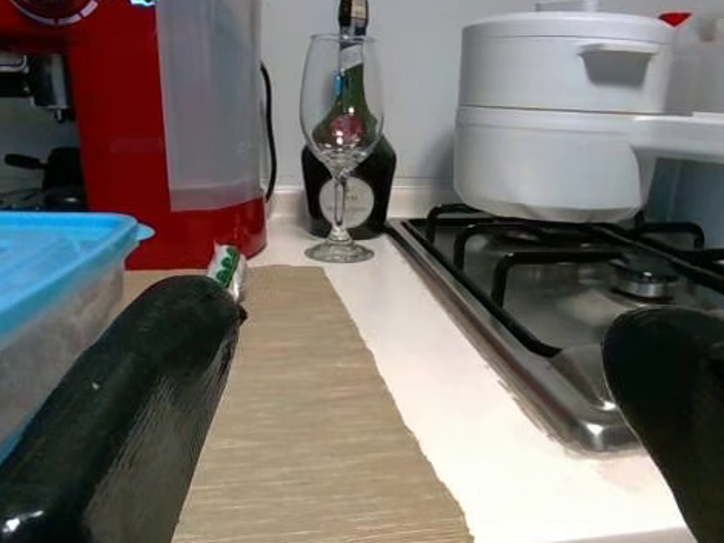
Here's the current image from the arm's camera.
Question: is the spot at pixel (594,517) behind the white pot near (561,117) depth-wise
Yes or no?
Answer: no

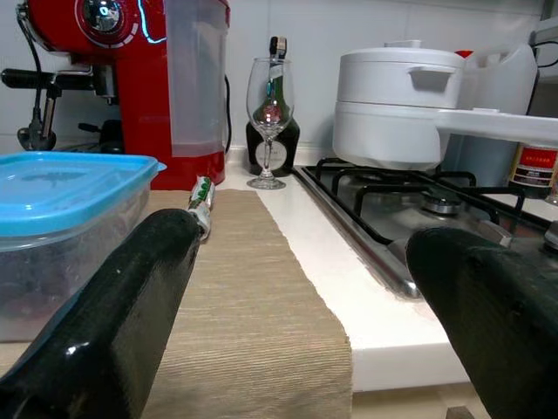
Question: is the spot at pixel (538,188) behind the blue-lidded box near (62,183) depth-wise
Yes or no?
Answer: yes

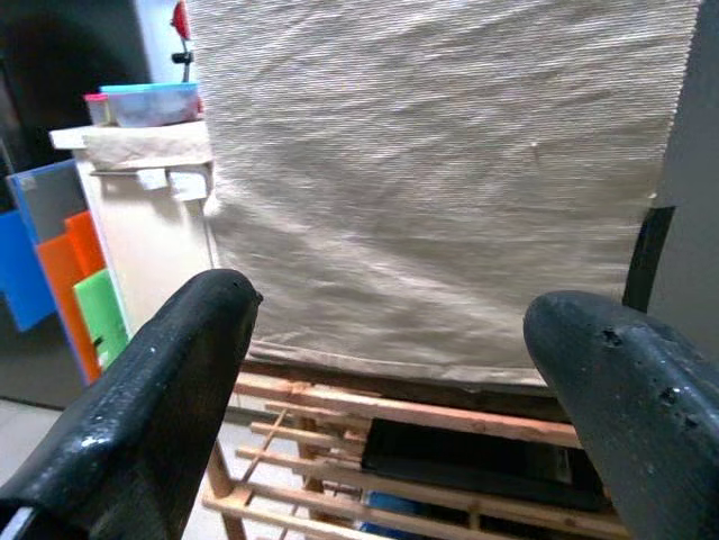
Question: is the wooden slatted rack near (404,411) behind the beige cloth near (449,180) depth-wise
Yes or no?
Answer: yes

